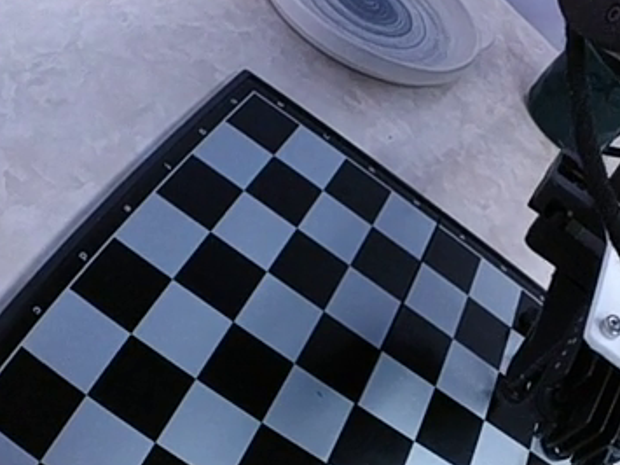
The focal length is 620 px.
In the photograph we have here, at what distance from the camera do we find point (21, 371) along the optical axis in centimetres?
21.1

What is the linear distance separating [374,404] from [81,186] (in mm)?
170

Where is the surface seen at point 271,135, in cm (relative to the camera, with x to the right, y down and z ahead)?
(-2.1, -5.2, 32.8)

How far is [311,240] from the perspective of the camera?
300mm

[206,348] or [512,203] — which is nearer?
[206,348]

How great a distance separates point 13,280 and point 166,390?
0.275 feet

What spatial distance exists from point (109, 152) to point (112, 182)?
18 millimetres

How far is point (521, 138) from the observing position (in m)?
0.465

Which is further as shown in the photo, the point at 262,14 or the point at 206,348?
the point at 262,14

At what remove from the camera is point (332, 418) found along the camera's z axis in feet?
0.828

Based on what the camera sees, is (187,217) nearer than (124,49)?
Yes

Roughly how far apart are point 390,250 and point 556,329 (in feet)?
0.354

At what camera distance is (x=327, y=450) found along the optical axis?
243mm

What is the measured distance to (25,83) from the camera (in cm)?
30.1

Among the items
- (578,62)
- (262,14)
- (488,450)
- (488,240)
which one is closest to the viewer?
(578,62)

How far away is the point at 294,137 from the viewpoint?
33.4cm

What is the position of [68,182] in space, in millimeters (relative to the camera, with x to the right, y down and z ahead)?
(-115, -25, 281)

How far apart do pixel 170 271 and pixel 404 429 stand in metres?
0.124

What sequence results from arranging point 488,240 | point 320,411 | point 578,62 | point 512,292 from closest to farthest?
point 578,62 → point 320,411 → point 512,292 → point 488,240

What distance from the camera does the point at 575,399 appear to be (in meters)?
0.173

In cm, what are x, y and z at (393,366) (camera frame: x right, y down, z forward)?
(3.9, 6.2, 28.0)

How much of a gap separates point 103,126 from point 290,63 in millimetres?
140

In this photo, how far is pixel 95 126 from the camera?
11.97 inches
